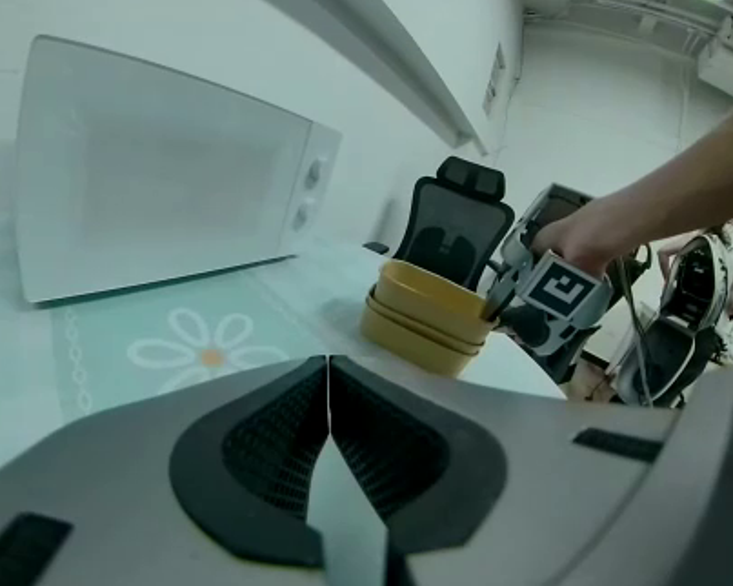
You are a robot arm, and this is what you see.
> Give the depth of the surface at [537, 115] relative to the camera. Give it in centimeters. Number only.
222.5
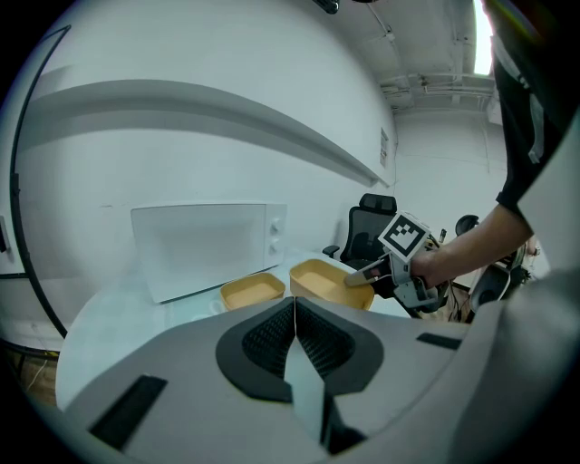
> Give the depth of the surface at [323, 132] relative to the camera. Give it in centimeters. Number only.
79.8
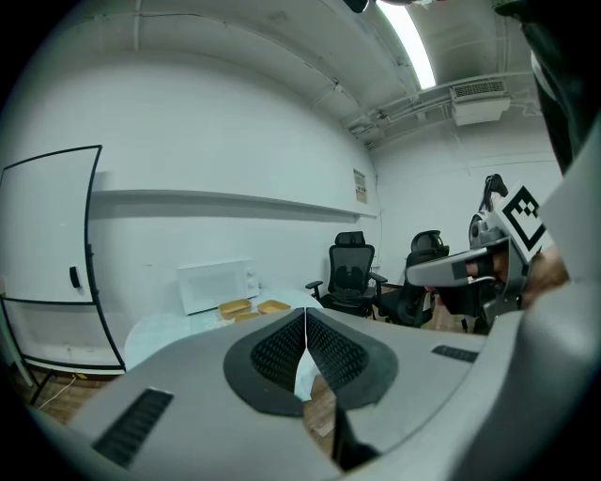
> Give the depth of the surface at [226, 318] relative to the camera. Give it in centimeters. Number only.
58.5
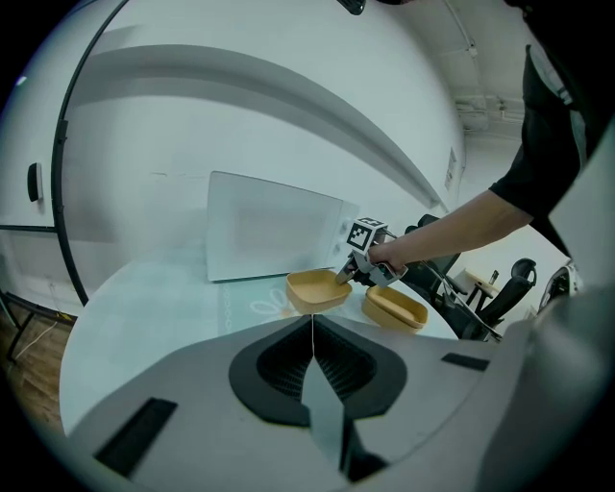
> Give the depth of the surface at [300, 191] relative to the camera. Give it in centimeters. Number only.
33.6
